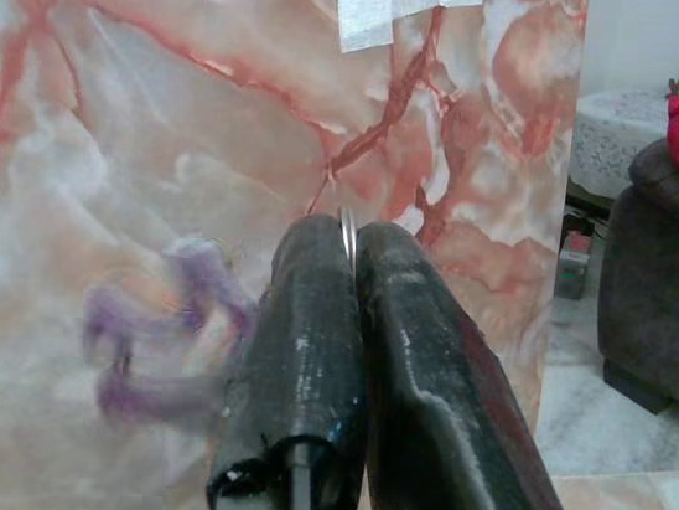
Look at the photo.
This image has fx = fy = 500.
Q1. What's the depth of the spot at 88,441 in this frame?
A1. 231 millimeters

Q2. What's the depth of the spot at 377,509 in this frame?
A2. 67 millimeters

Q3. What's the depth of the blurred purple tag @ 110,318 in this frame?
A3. 214 millimeters

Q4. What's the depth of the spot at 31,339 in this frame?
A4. 199 millimeters

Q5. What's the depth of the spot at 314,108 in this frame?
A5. 237 millimeters

